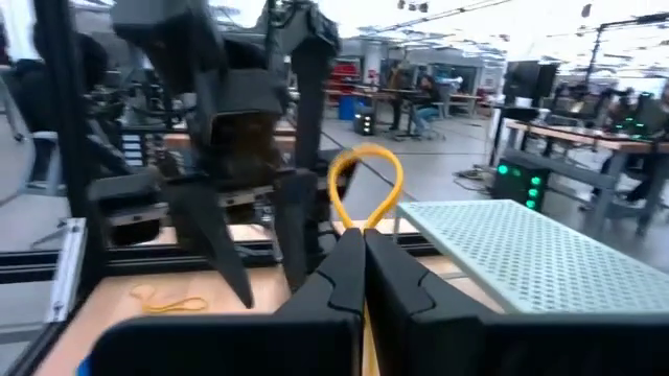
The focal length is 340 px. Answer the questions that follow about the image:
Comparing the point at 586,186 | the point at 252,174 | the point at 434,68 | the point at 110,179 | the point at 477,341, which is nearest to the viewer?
the point at 477,341

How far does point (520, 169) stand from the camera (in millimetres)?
3353

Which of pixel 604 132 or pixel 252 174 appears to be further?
pixel 604 132

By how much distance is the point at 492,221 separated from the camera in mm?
516

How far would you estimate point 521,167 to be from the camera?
3344 mm

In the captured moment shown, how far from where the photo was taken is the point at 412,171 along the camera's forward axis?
4351mm

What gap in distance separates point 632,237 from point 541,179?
0.852 m

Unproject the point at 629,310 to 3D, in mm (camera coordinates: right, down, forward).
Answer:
(281, 118, 320)

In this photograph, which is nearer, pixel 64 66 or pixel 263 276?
pixel 64 66

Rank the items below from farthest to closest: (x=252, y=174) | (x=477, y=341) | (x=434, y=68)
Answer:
(x=434, y=68)
(x=252, y=174)
(x=477, y=341)

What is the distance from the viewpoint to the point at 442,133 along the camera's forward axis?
566.2 centimetres

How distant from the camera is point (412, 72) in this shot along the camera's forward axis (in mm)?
5427

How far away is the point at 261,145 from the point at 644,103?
362.6 cm

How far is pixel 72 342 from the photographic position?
435mm

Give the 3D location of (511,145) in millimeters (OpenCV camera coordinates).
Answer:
(2039, -463, 3865)

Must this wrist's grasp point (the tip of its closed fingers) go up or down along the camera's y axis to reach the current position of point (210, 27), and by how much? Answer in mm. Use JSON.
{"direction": "up", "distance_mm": 131}

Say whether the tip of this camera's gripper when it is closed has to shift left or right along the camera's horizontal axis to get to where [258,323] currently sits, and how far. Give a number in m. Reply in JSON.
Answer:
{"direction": "left", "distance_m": 0.018}

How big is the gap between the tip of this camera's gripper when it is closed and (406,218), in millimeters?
437

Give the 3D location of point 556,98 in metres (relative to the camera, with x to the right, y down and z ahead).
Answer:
(2.310, -0.904, 3.486)

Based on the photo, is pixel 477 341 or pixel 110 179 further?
pixel 110 179

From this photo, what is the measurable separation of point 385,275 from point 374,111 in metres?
5.557

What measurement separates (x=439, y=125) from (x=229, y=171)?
5.800 meters

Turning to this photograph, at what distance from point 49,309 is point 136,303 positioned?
0.108 metres

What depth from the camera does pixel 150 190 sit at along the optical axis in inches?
8.16

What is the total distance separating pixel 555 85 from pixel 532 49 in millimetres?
1334

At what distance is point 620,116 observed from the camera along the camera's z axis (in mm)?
2828

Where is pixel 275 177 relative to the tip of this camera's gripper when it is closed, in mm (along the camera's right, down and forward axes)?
(-54, -25, 148)
